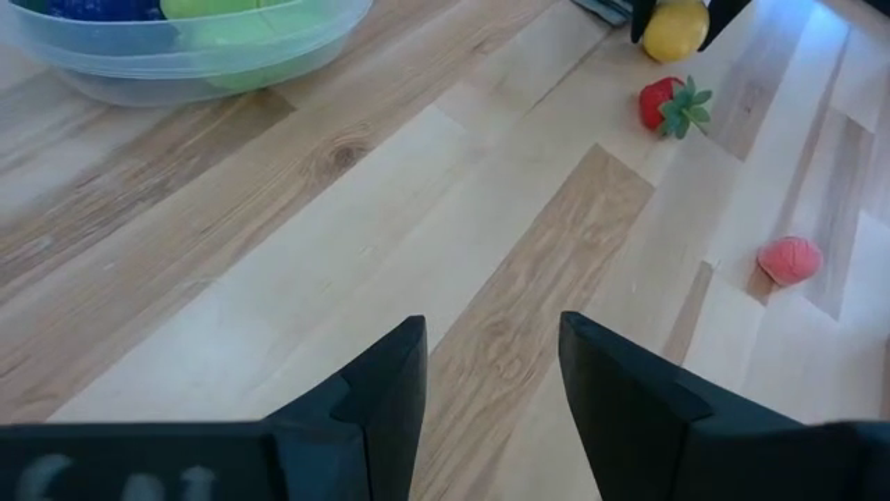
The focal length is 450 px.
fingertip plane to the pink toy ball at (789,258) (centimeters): 14
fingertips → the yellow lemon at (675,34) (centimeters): 29
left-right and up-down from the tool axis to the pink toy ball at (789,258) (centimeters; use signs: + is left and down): -18, 3
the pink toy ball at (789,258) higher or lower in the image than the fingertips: higher
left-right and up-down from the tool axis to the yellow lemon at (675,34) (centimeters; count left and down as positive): -14, -9
